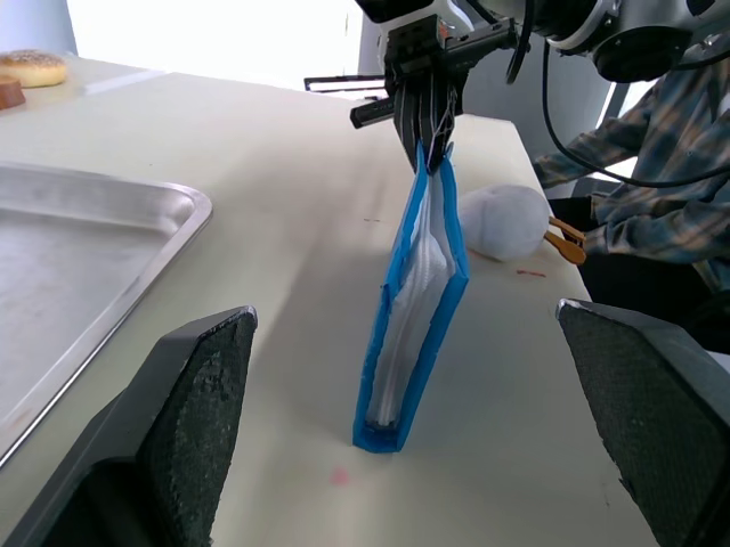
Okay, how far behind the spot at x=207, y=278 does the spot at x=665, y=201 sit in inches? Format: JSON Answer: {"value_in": 23.4}
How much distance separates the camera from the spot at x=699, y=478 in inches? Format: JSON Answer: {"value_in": 2.4}
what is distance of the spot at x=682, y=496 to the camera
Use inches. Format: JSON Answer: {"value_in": 2.5}
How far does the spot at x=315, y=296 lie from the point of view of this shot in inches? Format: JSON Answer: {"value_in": 10.7}
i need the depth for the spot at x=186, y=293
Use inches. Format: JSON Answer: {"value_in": 10.4}
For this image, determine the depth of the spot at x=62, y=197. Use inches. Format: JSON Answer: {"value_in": 13.0}
